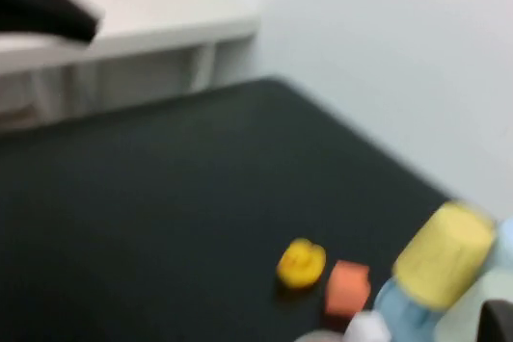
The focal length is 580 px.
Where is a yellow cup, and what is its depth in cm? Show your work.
Location: (439, 264)
Opposite edges: (412, 297), (480, 214)
Apparent size = √((480 - 412)² + (297 - 214)²) = 107 px
True size ≈ 10.0 cm
Distance from the camera = focal length × true size / apparent size = 580 × 10.0 / 107 = 54.2 cm
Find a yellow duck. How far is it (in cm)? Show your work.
Location: (302, 264)
Opposite edges: (282, 255), (320, 274)
Apparent size = √((320 - 282)² + (274 - 255)²) = 42 px
True size ≈ 4.3 cm
Distance from the camera = focal length × true size / apparent size = 580 × 4.3 / 42 = 59.4 cm
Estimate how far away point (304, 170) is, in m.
0.741
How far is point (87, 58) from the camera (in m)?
0.797
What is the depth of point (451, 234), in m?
0.516
